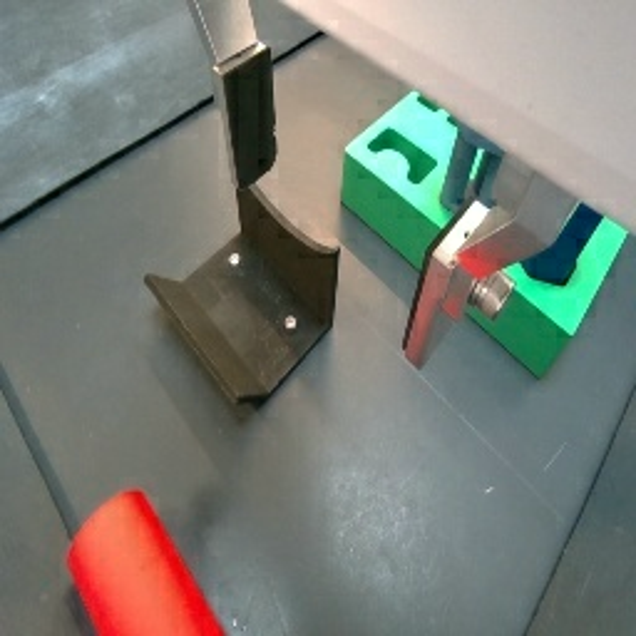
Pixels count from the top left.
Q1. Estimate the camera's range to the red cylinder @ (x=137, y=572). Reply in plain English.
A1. Seen from the camera, the red cylinder @ (x=137, y=572) lies at a depth of 21 centimetres.

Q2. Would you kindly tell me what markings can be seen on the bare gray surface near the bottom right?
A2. Thin, light scratches

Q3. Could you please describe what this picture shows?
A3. A robot gripper's two fingers reach over a dark gray surface with a black angled bracket, a green block with cut-outs holding some dark objects, and a red rounded object near the bottom edge.

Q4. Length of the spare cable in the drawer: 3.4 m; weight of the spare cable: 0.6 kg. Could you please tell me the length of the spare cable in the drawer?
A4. The spare cable is 3.4 m long.

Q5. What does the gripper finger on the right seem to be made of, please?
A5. It seems to be made mostly of metal.

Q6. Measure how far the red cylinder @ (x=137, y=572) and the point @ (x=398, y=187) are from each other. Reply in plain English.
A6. The point @ (x=398, y=187) lies at a distance from the red cylinder @ (x=137, y=572) of about 30 centimetres.

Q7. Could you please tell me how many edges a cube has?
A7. Twelve edges

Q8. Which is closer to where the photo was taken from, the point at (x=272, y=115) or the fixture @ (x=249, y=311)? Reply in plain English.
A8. When the point at (x=272, y=115) and the fixture @ (x=249, y=311) are compared by distance to the camera, the closer is the point at (x=272, y=115).

